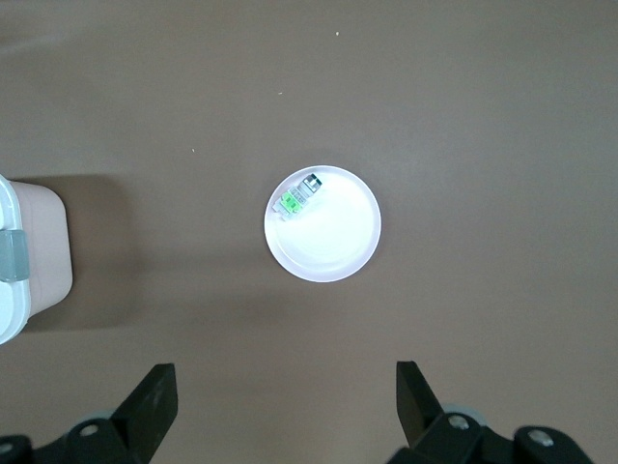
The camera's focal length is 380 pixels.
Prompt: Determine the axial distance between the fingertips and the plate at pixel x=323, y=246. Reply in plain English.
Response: Only counting the approach direction, the plate at pixel x=323, y=246 is forward of the fingertip plane by 18 in.

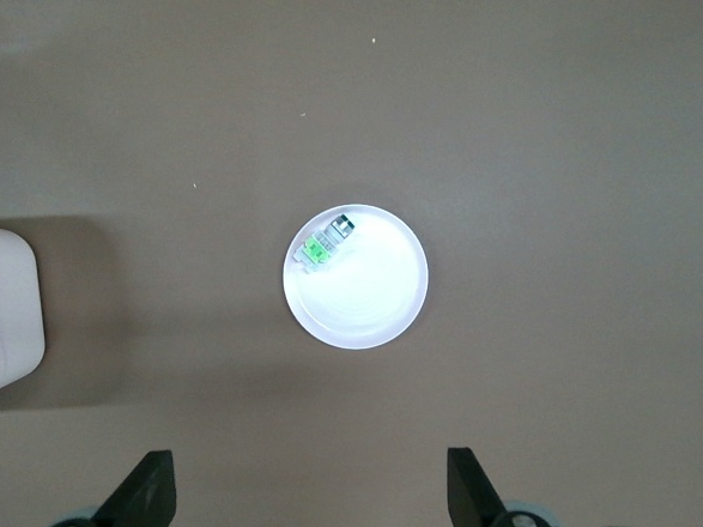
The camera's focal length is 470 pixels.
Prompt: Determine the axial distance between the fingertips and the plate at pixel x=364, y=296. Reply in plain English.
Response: Only counting the approach direction, the plate at pixel x=364, y=296 is forward of the fingertip plane by 18 in.

